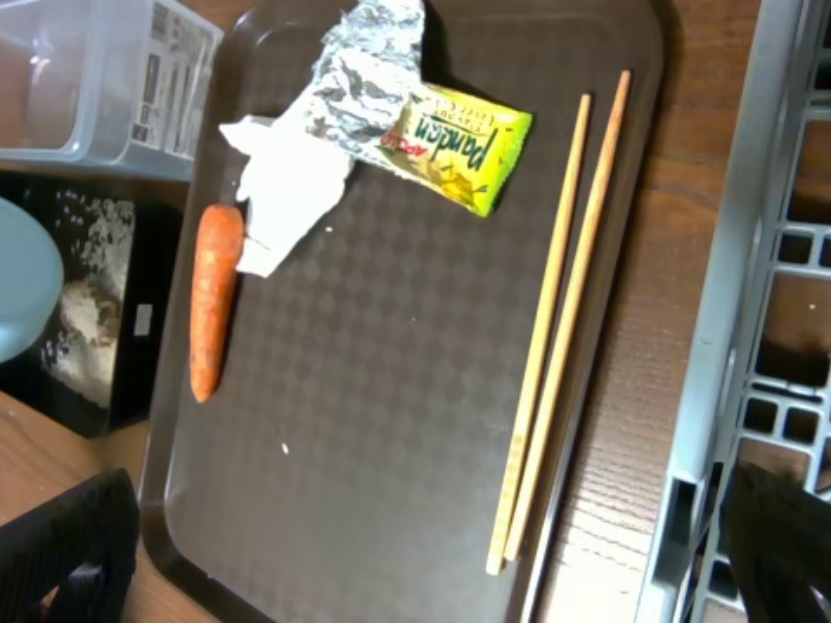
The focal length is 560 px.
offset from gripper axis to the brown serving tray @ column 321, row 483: left: 7.2 cm, then down: 16.9 cm
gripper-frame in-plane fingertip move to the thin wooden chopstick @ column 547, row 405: right: 5.2 cm, then down: 8.3 cm
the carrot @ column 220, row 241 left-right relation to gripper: left
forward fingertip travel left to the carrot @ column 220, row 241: 27.9 cm
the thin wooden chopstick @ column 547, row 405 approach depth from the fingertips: 15.4 cm
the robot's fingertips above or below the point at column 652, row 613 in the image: above
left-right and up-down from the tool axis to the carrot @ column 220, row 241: left: 14.3 cm, then down: 4.1 cm
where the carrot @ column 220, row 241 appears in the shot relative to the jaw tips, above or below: above
